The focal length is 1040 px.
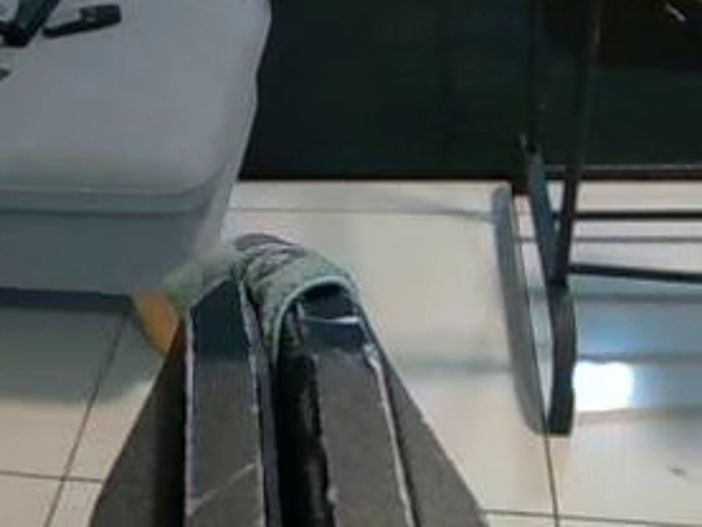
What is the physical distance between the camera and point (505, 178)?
1.679 metres

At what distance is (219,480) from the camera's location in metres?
0.076

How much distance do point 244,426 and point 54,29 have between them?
136.5 cm

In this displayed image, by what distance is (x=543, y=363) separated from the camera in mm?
1359

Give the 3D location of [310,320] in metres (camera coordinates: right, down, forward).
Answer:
(-0.004, 0.005, 0.093)

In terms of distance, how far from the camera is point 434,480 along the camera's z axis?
81 millimetres

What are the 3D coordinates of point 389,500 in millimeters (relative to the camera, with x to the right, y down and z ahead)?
(2, 17, 77)

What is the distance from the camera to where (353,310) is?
0.316 ft

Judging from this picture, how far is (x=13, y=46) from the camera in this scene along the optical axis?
4.318 feet

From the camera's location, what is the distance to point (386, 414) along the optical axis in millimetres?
85

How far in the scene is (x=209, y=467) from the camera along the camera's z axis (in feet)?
0.253

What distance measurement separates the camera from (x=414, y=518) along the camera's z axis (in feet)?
0.254

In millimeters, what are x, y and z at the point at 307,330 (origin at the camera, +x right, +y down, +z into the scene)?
(-4, 6, 92)
